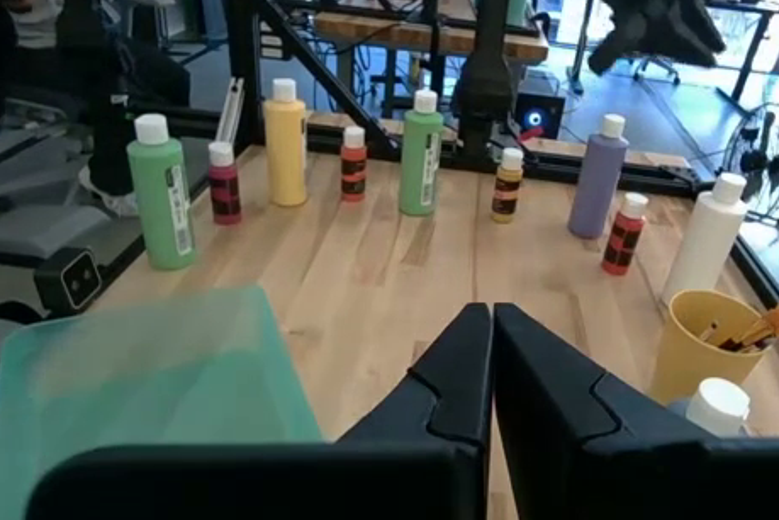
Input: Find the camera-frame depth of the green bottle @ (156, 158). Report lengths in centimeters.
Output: 53.3 centimeters
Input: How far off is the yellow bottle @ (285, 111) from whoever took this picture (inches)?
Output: 26.2 inches
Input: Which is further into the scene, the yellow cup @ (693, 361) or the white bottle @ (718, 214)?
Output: the white bottle
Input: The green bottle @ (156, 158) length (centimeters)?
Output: 16.3 centimeters
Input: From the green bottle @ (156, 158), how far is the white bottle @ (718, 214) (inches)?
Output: 22.0 inches
